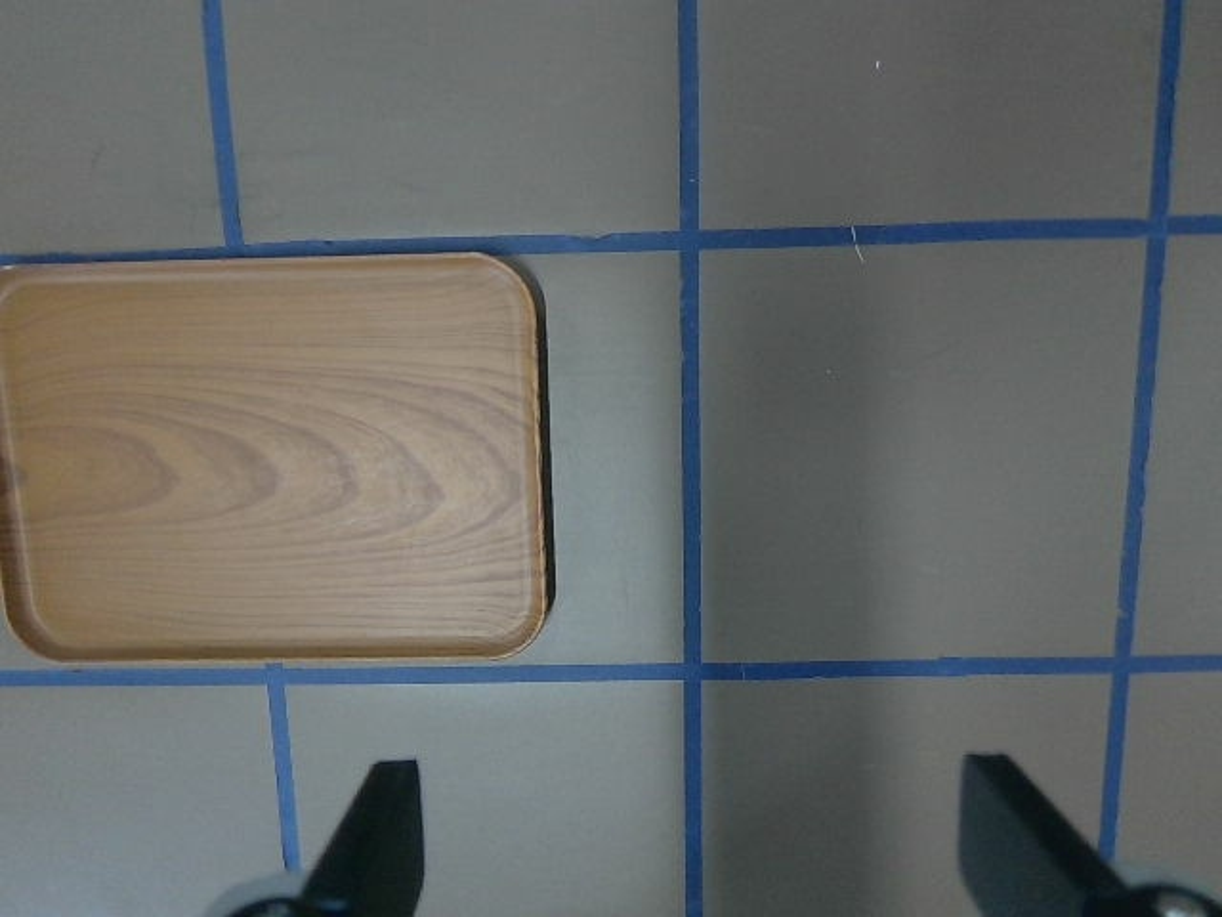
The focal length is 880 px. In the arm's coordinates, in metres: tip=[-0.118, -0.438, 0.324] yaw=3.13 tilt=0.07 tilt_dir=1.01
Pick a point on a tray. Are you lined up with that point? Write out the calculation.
Tray: at (270, 457)
Going straight down, the gripper lands at: (660, 467)
Gap right in the picture ≈ -0.217 m
Gap up in the picture ≈ 0.005 m
Picture right, in the arm's axes = (cos(yaw), sin(yaw)) = (cos(3.13), sin(3.13)) = (-1.000, 0.012)
Picture up, in the arm's axes = (-sin(yaw), cos(yaw)) = (-0.012, -1.000)
Move = gap right × picture right + gap up × picture up = -0.217 × (-1.000, 0.012) + 0.005 × (-0.012, -1.000) = (0.217, -0.008) m
Goal = tip + move = (-0.118, -0.438) + (0.217, -0.008) = (0.099, -0.446) m
Length of the move = √(0.217² + (-0.008)²) = 0.217 m
Lined up (within 0.02 m)? 0.217 ≥ 0.02, so no
